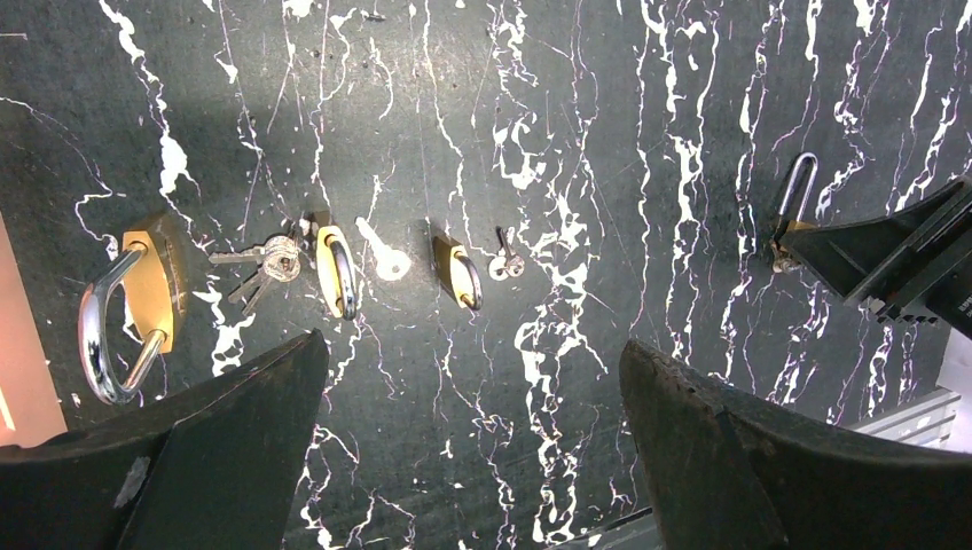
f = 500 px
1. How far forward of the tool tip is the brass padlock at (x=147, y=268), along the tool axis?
0.056 metres
